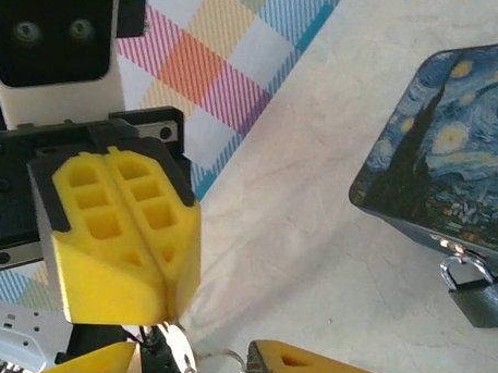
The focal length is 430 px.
Prompt: Is it true that advancing the gripper 0.075 m would make its fingertips overshoot the padlock at <483, 296>?
Response: no

Prompt: i want the padlock at <483, 296> where the Starry Night tin at <464, 160> is. how far left/right, up/down and forward/back in camera terms?
Response: left: 0.01 m, up: 0.08 m, back: 0.00 m

